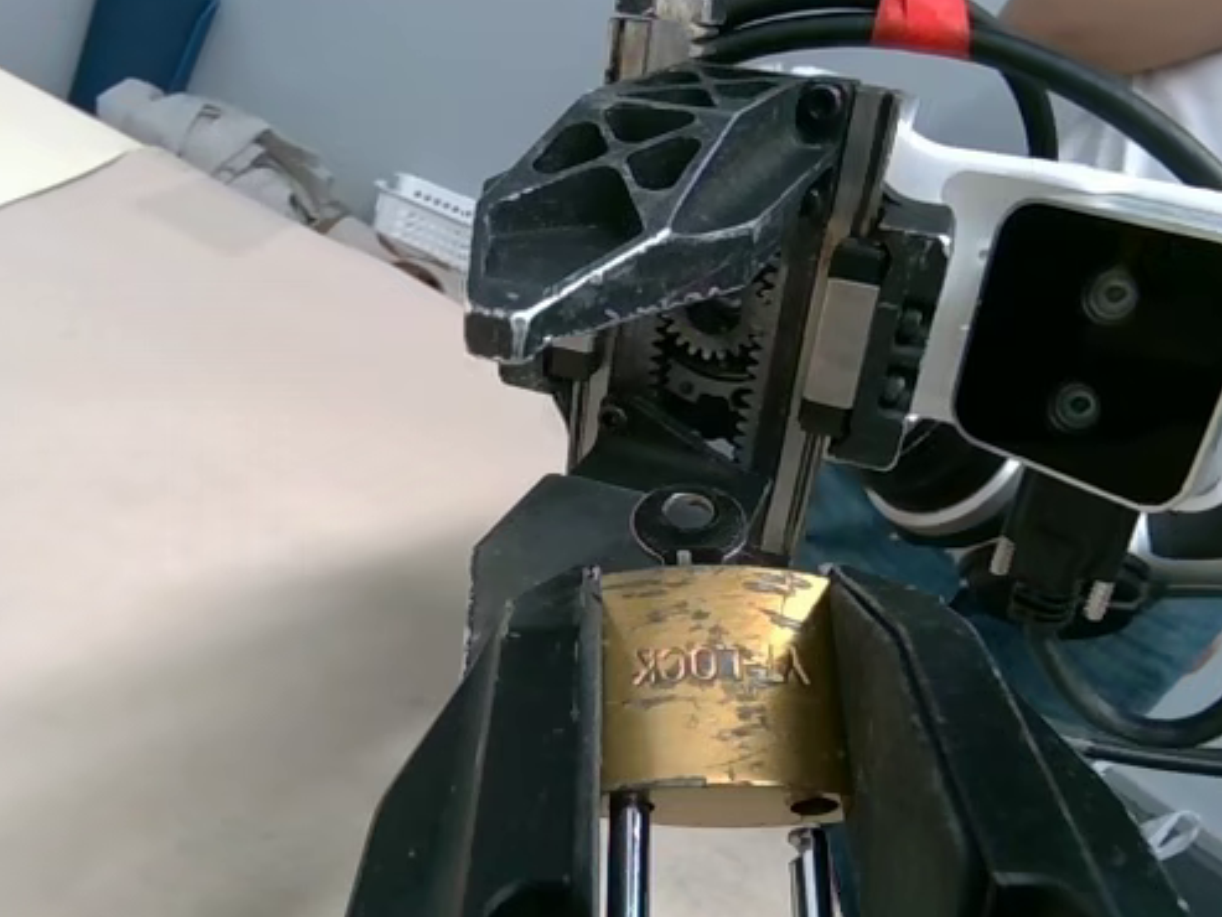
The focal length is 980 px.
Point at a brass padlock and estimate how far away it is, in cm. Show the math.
Position in the image: (725, 727)
Endpoints: (725, 568), (725, 826)
Size in the image = 826 - 568 = 258 px
Actual size: about 2.5 cm
Depth = focal length * actual size / size in the image = 980 * 2.5 / 258 = 9.5 cm
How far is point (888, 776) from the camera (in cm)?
7.6
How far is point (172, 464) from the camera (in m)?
0.336
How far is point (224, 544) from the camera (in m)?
0.314
